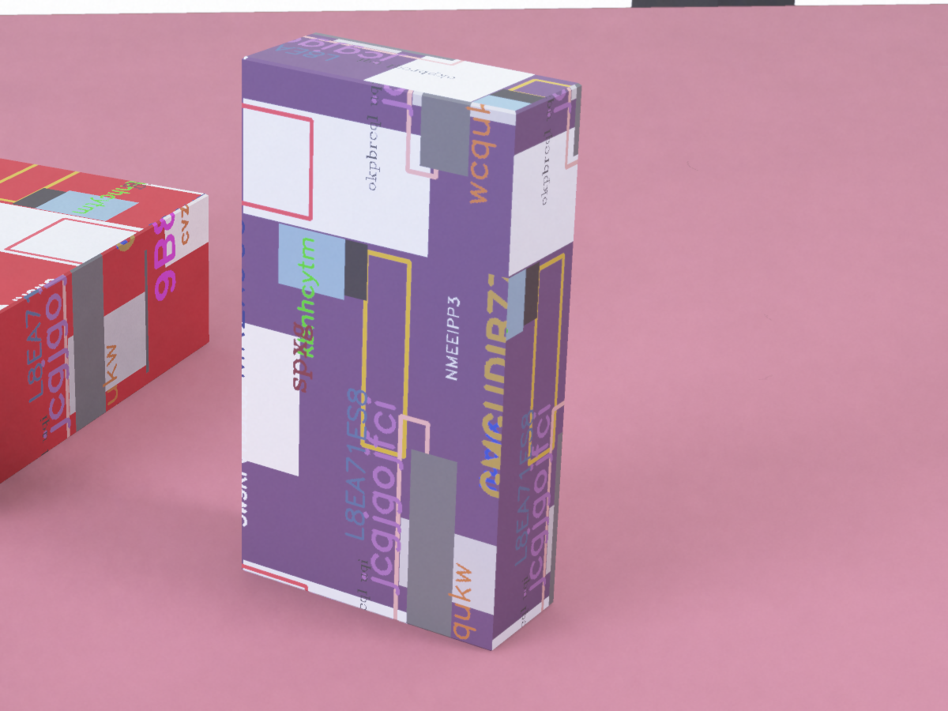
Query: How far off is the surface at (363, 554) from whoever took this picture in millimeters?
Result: 732mm
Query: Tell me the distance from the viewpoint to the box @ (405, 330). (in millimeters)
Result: 697mm
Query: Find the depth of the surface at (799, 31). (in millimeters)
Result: 1446mm
